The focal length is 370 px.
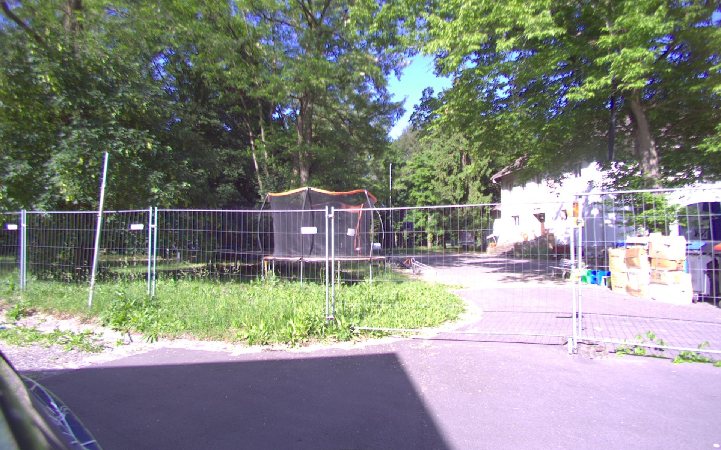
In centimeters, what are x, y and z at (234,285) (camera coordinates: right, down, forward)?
(-348, 172, 1078)

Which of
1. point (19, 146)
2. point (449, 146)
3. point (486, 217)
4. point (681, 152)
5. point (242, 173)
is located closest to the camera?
point (19, 146)

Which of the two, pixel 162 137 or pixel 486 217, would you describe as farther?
pixel 486 217

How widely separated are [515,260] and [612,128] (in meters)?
14.0

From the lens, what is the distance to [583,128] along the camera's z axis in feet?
42.3

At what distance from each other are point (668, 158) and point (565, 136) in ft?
10.2

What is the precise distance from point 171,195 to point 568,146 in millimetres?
12957

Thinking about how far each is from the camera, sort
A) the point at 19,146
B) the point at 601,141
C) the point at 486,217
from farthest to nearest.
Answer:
the point at 486,217 → the point at 601,141 → the point at 19,146

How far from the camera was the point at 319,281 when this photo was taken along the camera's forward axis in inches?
403

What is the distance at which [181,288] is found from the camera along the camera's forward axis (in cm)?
906

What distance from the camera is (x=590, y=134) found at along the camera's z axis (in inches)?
514

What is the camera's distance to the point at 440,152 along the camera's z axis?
40.1 m

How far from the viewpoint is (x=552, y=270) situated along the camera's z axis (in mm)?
18310

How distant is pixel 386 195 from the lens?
19.3 meters

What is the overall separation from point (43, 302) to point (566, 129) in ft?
44.9

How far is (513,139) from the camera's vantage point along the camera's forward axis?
12771 millimetres

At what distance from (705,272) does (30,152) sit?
51.2 feet

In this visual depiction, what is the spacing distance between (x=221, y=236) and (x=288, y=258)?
2.47 metres

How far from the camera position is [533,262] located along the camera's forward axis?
23.9 meters

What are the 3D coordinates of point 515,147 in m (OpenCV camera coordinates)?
(5.92, -2.73, 13.78)

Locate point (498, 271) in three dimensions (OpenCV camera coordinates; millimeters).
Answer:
(7053, 2291, 18358)

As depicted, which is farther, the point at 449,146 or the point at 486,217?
the point at 486,217

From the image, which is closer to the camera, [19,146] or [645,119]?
[19,146]
